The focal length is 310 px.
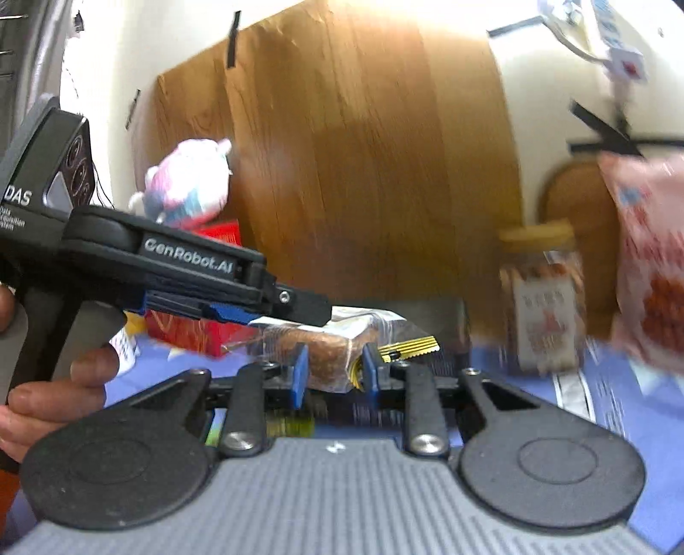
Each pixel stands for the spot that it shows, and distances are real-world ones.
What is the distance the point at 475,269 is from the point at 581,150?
21.1 centimetres

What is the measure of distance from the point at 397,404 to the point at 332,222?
0.366 meters

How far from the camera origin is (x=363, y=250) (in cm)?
43.1

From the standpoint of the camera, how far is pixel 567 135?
0.277m

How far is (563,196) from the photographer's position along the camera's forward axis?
0.292 metres

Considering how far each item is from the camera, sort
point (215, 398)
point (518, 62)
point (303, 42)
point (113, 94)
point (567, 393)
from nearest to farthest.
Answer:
1. point (215, 398)
2. point (567, 393)
3. point (518, 62)
4. point (303, 42)
5. point (113, 94)

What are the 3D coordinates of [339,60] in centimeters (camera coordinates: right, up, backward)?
(0.9, 28.4, -35.6)

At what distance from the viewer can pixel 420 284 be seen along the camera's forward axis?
1.349 ft

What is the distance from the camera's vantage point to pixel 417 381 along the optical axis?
3.28 inches

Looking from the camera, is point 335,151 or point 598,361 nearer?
point 598,361

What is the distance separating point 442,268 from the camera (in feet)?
1.282

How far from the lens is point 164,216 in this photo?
0.394m

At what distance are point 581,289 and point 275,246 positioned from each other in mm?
419

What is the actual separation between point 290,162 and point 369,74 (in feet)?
0.553

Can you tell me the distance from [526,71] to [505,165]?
0.433ft

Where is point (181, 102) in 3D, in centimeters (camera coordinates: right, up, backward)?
(-28.6, 32.6, -49.3)

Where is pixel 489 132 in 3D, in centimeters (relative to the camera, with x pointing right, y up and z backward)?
(18.0, 16.3, -30.9)

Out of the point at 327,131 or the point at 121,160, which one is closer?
the point at 327,131

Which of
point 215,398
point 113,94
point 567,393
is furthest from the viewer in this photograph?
point 113,94

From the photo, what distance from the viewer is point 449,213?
14.30 inches

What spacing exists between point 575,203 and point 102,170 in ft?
3.213

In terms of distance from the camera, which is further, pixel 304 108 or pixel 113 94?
pixel 113 94

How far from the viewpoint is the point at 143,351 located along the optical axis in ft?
1.509
